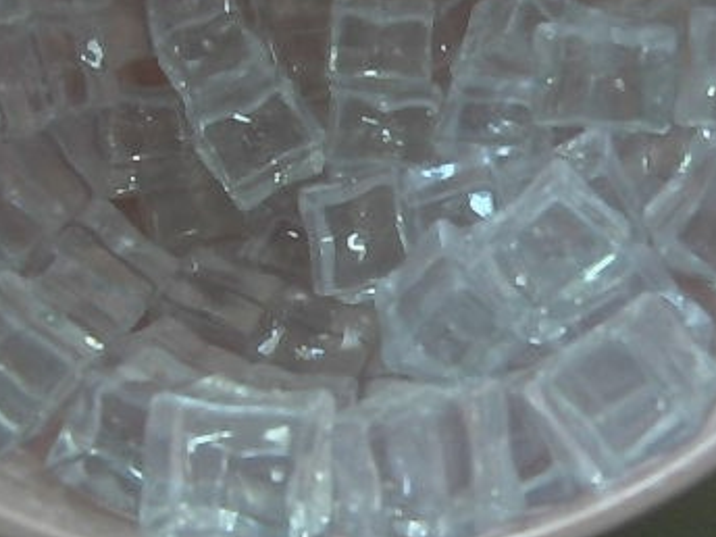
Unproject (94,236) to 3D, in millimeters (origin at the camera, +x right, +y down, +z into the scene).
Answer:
(-58, -7, 220)

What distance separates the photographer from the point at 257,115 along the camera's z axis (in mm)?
233

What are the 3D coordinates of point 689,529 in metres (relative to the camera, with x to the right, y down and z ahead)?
(0.071, 0.056, 0.208)

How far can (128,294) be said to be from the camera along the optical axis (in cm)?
21.6

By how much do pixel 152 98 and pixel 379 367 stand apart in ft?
0.273

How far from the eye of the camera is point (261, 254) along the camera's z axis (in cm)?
23.5

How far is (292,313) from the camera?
229 mm

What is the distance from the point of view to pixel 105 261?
21.9cm

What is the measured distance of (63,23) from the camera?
218 mm

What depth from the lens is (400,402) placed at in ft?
0.541

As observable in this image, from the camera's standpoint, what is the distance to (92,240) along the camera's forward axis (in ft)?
0.720

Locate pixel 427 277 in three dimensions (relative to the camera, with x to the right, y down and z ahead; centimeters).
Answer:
(1.5, 0.2, 20.2)

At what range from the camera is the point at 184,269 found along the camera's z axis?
0.232 meters
